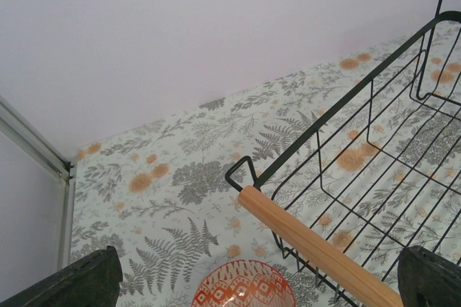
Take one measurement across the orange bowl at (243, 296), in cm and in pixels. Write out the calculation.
True size: about 10.9 cm
Edge pixels: (196, 290), (292, 290)
Size in the image = 292 - 196 = 96 px
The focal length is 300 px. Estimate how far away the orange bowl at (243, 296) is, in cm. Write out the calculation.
Distance = focal length * true size / size in the image = 300 * 10.9 / 96 = 34.1 cm
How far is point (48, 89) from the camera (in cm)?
50.8
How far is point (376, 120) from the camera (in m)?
0.53
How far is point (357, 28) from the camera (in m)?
0.63
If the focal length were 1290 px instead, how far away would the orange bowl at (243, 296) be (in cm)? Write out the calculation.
Distance = focal length * true size / size in the image = 1290 * 10.9 / 96 = 146.5 cm
